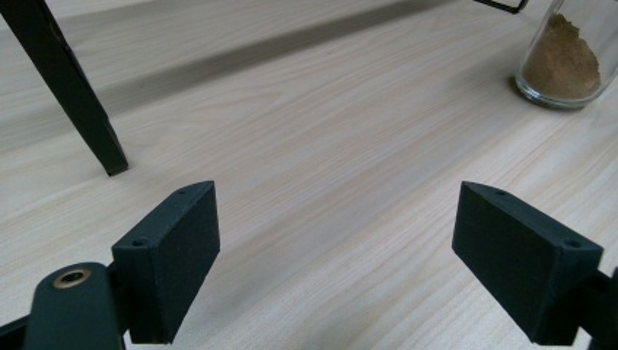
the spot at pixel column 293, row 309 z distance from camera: 0.132 meters
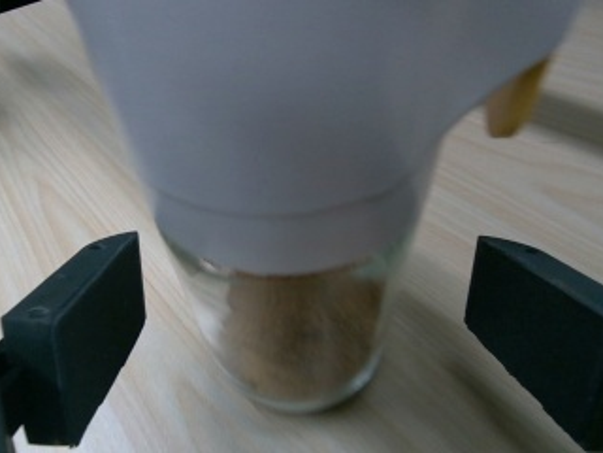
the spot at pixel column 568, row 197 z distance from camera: 0.173 meters
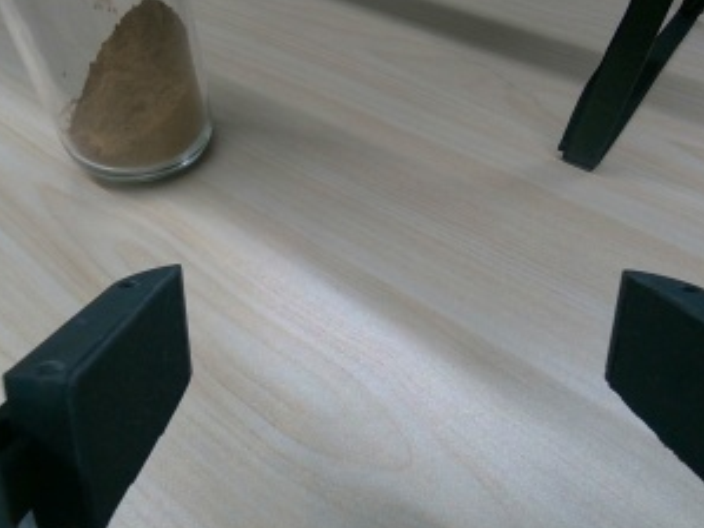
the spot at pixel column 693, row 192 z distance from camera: 0.184 meters
